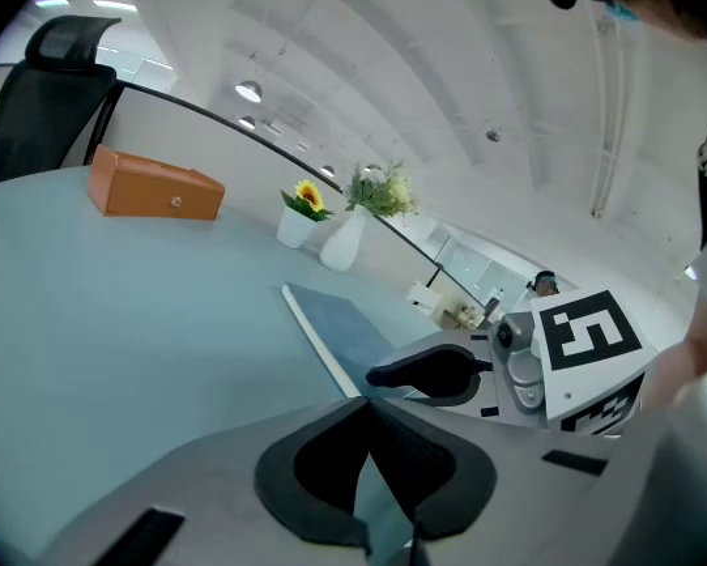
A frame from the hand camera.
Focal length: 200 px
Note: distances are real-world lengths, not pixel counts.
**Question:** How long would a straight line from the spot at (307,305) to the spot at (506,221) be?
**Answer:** 4.15 m

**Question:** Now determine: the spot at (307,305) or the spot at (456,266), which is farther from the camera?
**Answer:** The spot at (456,266)

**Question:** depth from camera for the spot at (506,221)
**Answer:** 3.02 m

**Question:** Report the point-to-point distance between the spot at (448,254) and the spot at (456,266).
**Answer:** 0.42 m

